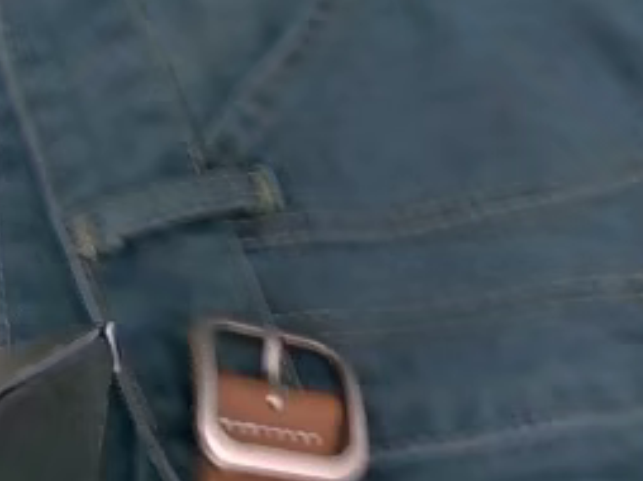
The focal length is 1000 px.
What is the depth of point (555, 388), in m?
0.251
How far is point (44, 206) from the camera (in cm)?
25.3
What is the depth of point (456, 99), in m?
0.295
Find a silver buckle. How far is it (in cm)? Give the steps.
Position in the image: (335, 469)
Edges: (195, 390), (362, 416)
Apparent size = sqrt((362 - 195)^2 + (416 - 390)^2) = 169 px
Actual size: about 3.8 cm
Depth = focal length * actual size / apparent size = 1000 * 3.8 / 169 = 22.5 cm
